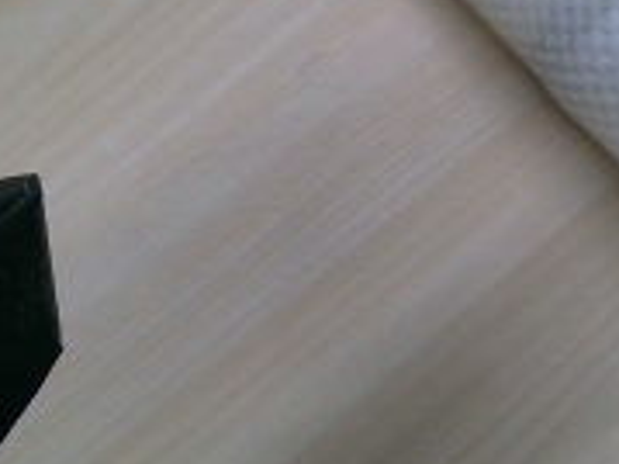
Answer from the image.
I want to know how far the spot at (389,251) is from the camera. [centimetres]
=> I'd say 17.8 centimetres.
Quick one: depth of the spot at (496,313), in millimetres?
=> Close to 171 millimetres.
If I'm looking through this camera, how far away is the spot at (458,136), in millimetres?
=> Close to 183 millimetres.
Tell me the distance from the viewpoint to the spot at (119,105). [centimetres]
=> Estimated at 19.5 centimetres.
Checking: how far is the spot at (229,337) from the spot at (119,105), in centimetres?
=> Straight line: 6.7 centimetres.
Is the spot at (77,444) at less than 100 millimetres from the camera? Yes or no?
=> no
